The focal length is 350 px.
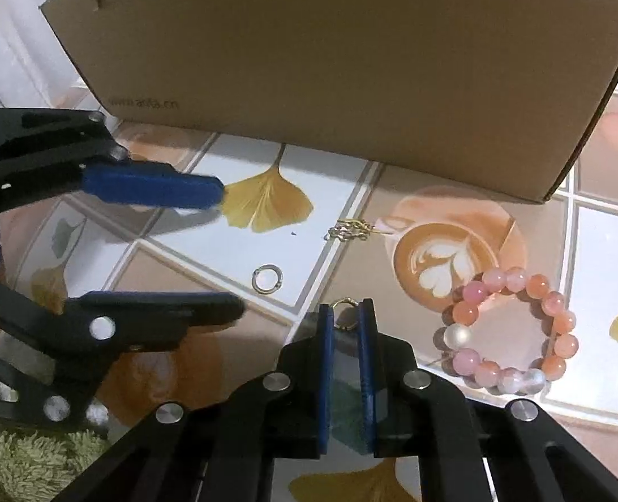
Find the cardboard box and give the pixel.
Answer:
[346,47]

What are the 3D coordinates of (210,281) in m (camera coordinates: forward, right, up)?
(0.154, -0.044, -0.014)

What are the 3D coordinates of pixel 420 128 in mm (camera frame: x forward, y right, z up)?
(130, 45, 49)

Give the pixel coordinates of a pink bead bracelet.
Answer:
(507, 334)

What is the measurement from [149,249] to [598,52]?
20.5cm

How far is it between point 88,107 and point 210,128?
170 mm

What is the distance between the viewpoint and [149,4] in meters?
0.113

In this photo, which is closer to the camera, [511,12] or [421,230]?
[511,12]

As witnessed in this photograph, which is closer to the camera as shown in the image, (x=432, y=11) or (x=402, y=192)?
(x=432, y=11)

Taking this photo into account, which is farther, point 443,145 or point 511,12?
point 443,145

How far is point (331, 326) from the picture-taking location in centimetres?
11.3

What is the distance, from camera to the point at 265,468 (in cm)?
6.0

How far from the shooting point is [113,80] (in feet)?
0.589

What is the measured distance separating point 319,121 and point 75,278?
161 mm

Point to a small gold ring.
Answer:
(344, 307)

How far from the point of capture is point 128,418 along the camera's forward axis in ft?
0.439

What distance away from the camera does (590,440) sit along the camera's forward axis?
0.296 feet

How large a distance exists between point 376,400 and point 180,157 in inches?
6.80

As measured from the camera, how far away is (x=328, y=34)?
0.339 feet

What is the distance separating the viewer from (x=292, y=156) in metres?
0.175
